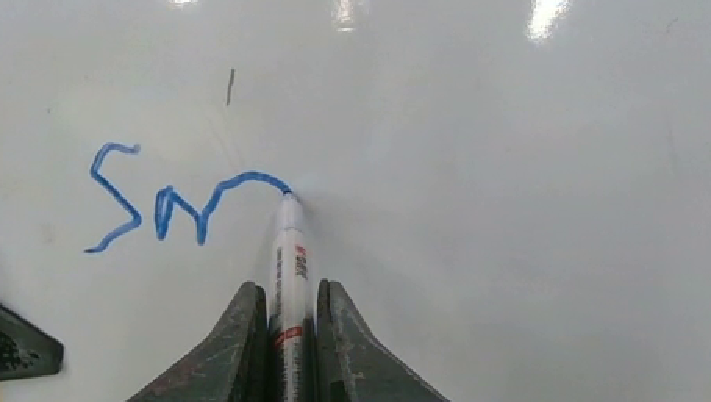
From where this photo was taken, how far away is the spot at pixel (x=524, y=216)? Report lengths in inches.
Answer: approximately 8 in
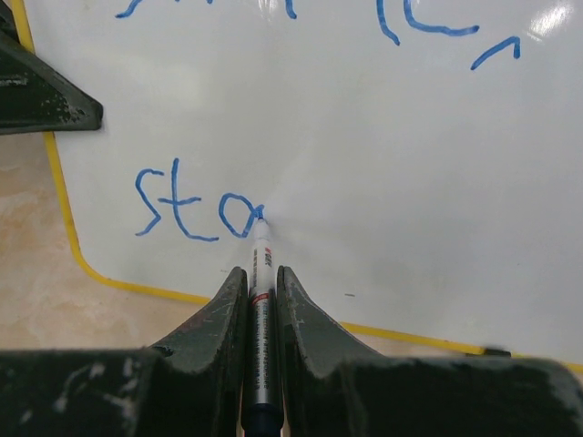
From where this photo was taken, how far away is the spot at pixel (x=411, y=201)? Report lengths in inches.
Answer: approximately 8 in
